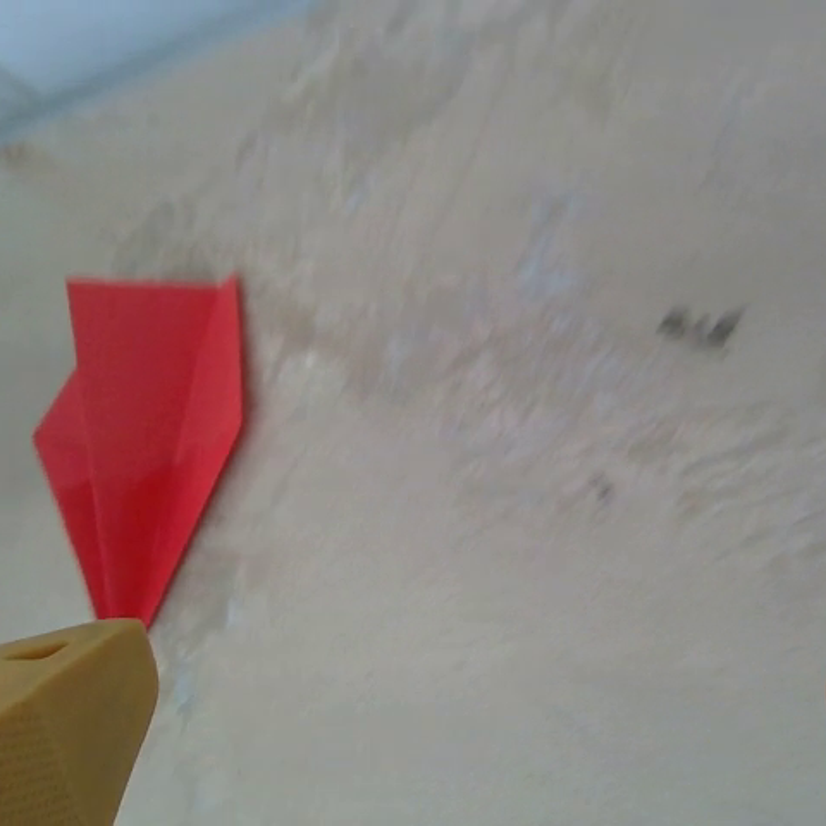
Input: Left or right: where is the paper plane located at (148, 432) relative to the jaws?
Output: It's left for the paper plane located at (148, 432).
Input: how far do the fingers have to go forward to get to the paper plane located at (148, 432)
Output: 22.7 centimetres forward.
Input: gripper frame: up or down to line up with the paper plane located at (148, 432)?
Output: The gripper should go down.
